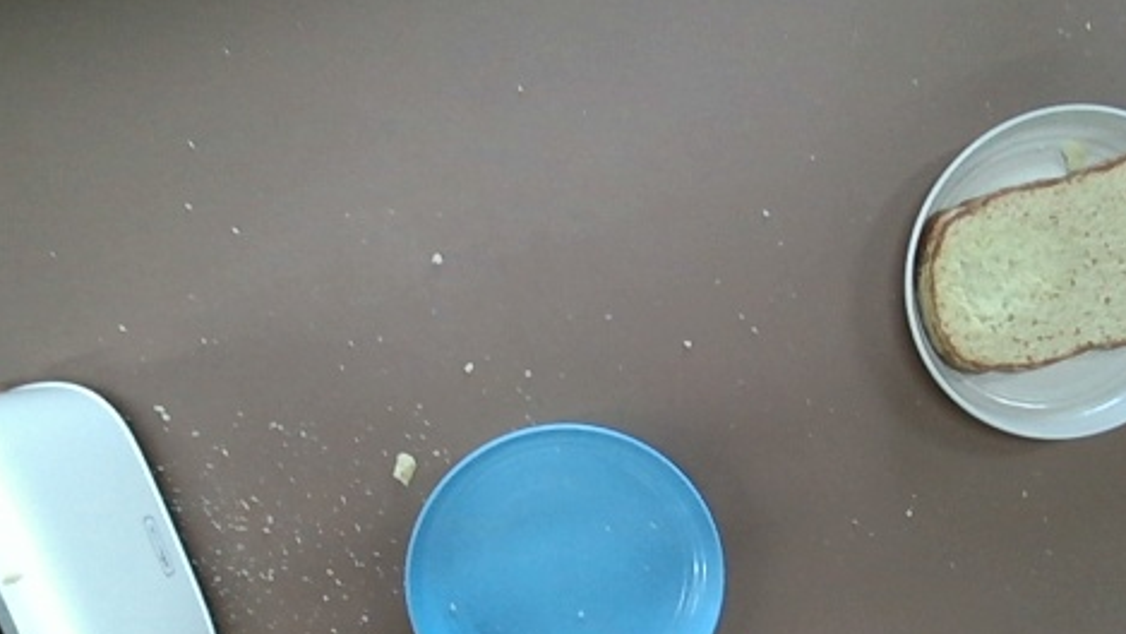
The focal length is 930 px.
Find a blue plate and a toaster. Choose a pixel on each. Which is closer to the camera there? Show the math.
Blue plate: at (565, 577), depth ≈ 59.2 cm
Toaster: at (42, 558), depth ≈ 43.6 cm
Comparison: 43.6 < 59.2
Closer: toaster
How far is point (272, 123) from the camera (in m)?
0.557
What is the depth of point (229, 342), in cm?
57.5
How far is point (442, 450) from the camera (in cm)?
58.7
